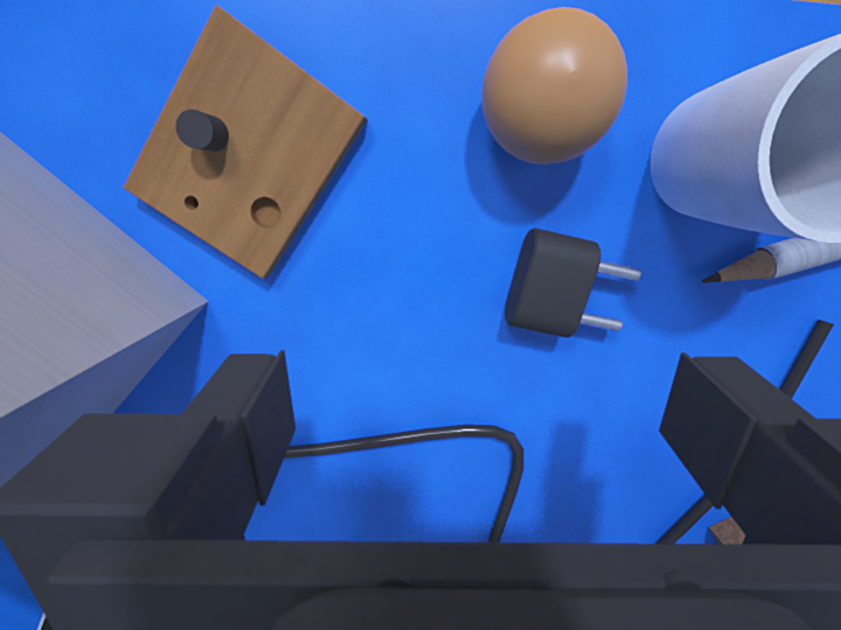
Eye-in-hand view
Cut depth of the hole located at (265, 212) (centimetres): 0.5 centimeters
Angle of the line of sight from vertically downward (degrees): 16 deg
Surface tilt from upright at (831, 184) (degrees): 2 deg
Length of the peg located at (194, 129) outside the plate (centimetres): 1.2 centimeters
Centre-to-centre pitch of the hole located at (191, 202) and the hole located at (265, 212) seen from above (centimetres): 2.4 centimeters
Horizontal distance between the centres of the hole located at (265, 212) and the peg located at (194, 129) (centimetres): 2.8 centimeters
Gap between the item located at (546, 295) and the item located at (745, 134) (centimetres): 2.3 centimeters
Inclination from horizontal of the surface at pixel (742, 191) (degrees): 89 deg
